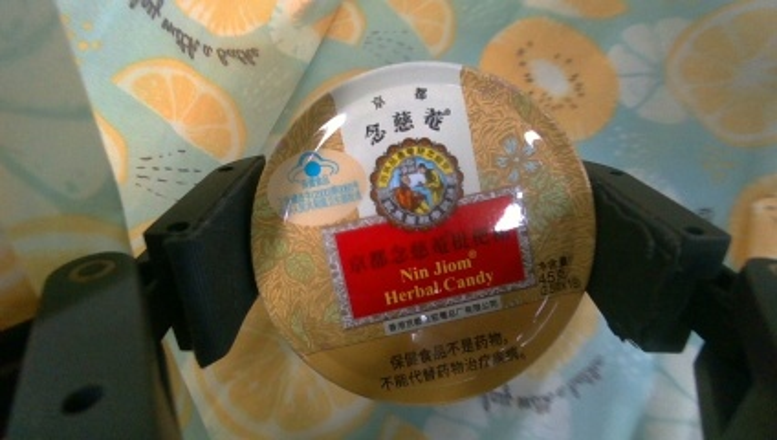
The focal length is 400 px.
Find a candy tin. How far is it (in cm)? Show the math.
Position in the image: (422, 235)
Opposite edges: (300, 355), (544, 111)
Size in pixels = √((544 − 300)² + (355 − 111)²) = 345 px
Actual size ≈ 7.0 cm
Depth = focal length × actual size / size in pixels = 400 × 7.0 / 345 = 8.1 cm
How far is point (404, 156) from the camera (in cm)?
8.0
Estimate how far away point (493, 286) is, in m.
0.08
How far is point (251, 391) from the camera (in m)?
0.11
